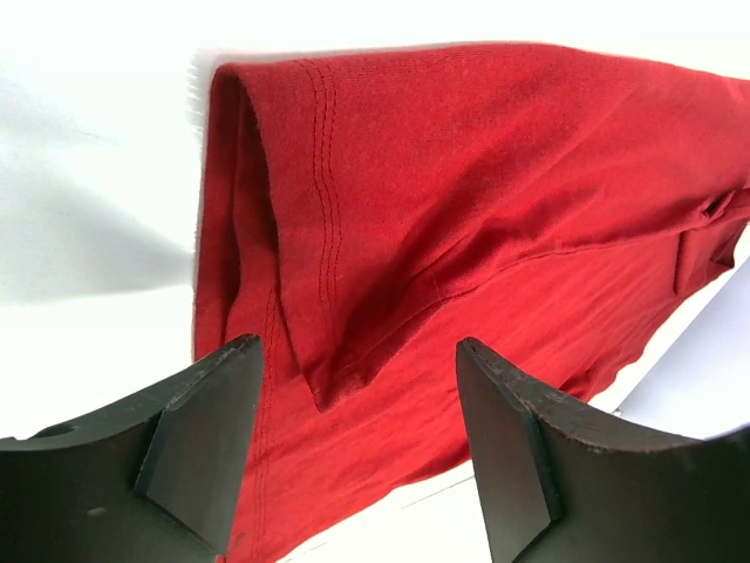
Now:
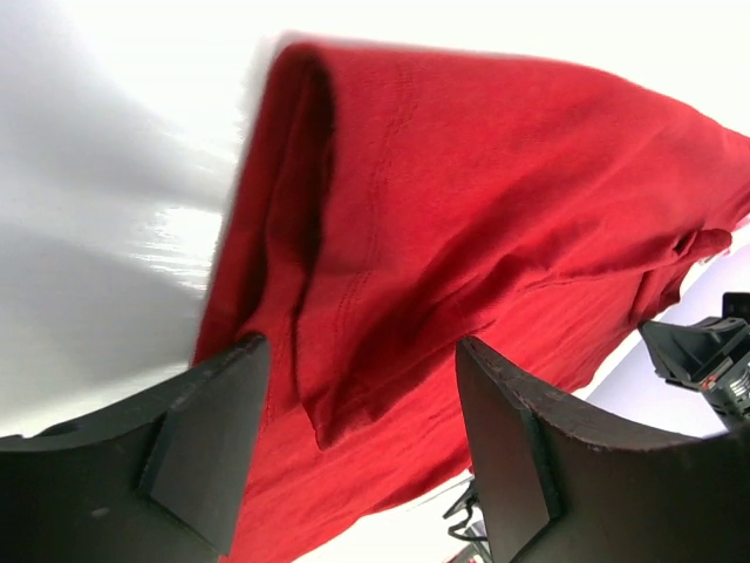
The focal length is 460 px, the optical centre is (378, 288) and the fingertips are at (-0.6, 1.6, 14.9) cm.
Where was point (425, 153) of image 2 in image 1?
[367, 140]
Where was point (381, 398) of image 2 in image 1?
[369, 363]
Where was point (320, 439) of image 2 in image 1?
[318, 402]
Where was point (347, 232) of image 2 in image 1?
[298, 216]
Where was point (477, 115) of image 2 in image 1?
[411, 102]
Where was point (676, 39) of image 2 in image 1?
out of view
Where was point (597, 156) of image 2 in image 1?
[556, 126]
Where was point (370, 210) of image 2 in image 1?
[318, 195]
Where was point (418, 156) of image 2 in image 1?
[361, 144]
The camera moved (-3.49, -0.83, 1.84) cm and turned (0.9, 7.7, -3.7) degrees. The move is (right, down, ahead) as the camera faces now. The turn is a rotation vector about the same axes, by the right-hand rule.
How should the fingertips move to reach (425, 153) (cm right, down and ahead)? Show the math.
Match in image 1: (367, 140)
Lens distortion: small
Corrected for the turn = (367, 140) rotated by (-0.9, -7.7, 3.7) degrees = (314, 144)
Shift in x = 314 - 425 = -111 px
Pixels from centre = 314 - 378 = -64 px
Depth = (focal length * move right - pixels from centre * move ahead) / shift = (460 * (-3.49) - (-64) * 1.84) / (-111) = (-1605.4 - (-117.76)) / (-111) = -1487.64 / (-111) = 13.4 cm
Right of the camera = (x - centre x) * depth / focal length = (425 - 378) * 13.4 / 460 = 1.4 cm
Down from the camera = (y - centre y) * depth / focal length = (153 - 288) * 13.4 / 460 = -3.9 cm
Offset = (right, down, depth) - fingertips = (1.4, -3.9, 13.4) - (-0.6, 1.6, 14.9) = (2.0, -5.5, -1.5) cm
Would closing now pinch that exact spot? no
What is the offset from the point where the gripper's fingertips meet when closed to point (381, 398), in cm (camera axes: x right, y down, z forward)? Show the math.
Match in image 1: (369, 363)
Lens distortion: small
Corrected for the turn = (369, 363) rotated by (-0.9, -7.7, 3.7) degrees = (301, 369)
Shift in x = 301 - 381 = -80 px
Pixels from centre = 301 - 378 = -77 px
Depth = (focal length * move right - pixels from centre * move ahead) / shift = (460 * (-3.49) - (-77) * 1.84) / (-80) = (-1605.4 - (-141.68)) / (-80) = -1463.72 / (-80) = 18.3 cm
Right of the camera = (x - centre x) * depth / focal length = (381 - 378) * 18.3 / 460 = 0.1 cm
Down from the camera = (y - centre y) * depth / focal length = (398 - 288) * 18.3 / 460 = 4.4 cm
Offset = (right, down, depth) - fingertips = (0.1, 4.4, 18.3) - (-0.6, 1.6, 14.9) = (0.7, 2.8, 3.4) cm
Would closing now pinch that exact spot? no
